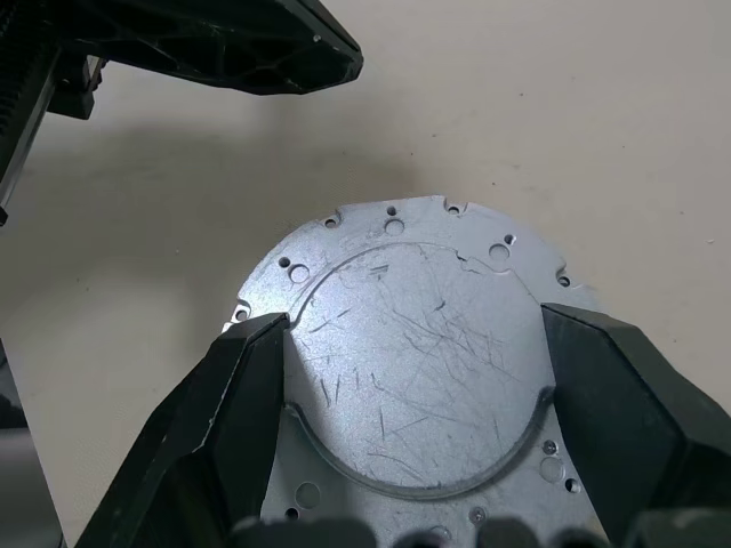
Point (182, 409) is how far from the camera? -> ~6.5 centimetres
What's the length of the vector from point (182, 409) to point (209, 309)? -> ~6.8 centimetres
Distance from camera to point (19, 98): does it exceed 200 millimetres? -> no
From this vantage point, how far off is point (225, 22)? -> ~9.1 centimetres
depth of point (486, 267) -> ~10.2 centimetres
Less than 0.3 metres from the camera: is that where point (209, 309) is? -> yes
